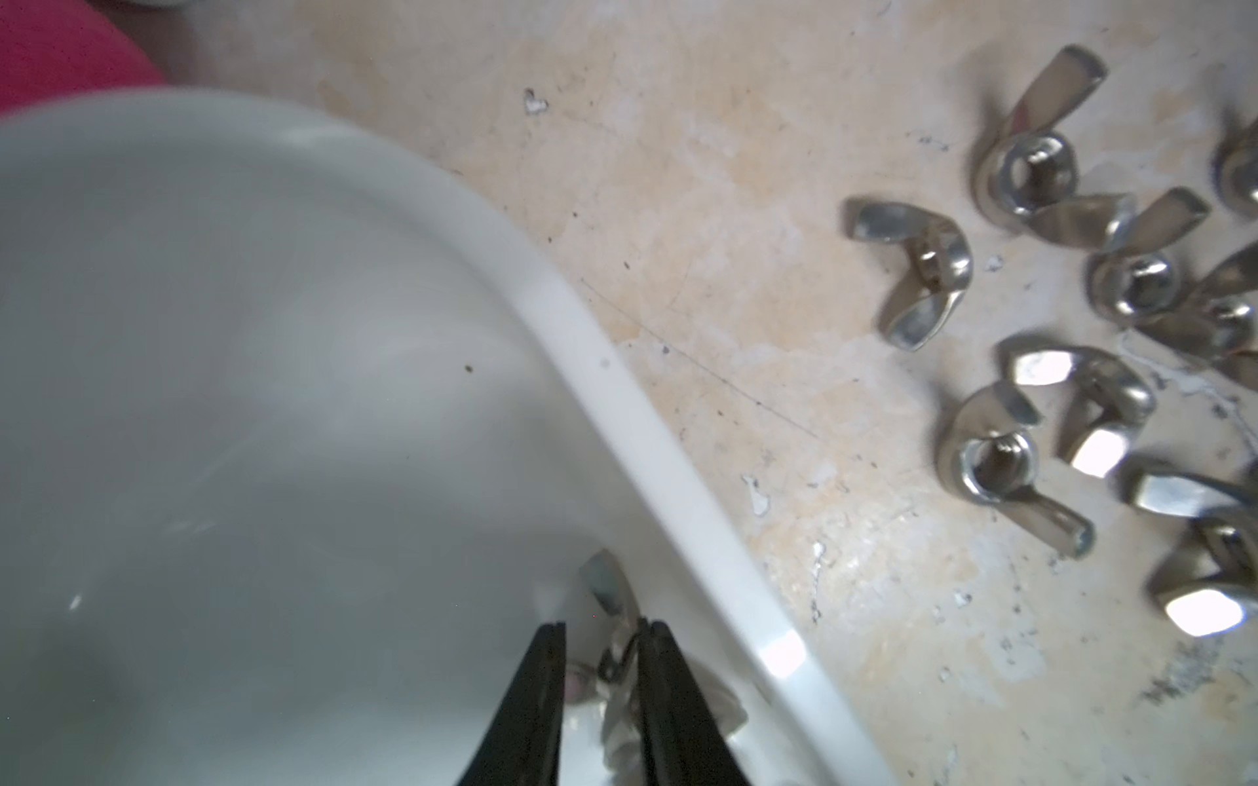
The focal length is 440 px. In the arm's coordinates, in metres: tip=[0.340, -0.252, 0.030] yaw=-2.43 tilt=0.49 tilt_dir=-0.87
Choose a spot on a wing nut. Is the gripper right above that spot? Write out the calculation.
Wing nut: at (604, 587)
Where the gripper would land: (612, 622)
Gap right in the image ~ -0.002 m
Gap up in the image ~ 0.007 m
Image right, in the arm's axes = (cos(yaw), sin(yaw)) = (cos(-2.43), sin(-2.43)) = (-0.757, -0.653)
Image up, in the arm's axes = (-sin(yaw), cos(yaw)) = (0.653, -0.757)
Move = gap right * image right + gap up * image up = -0.002 * (-0.757, -0.653) + 0.007 * (0.653, -0.757) = (0.006, -0.004) m
Target = tip + move = (0.340, -0.252) + (0.006, -0.004) = (0.346, -0.256) m
Length of the move = sqrt(0.006**2 + (-0.004)**2) = 0.007 m
Lined up (within 0.02 m)? 0.007 < 0.02, so yes
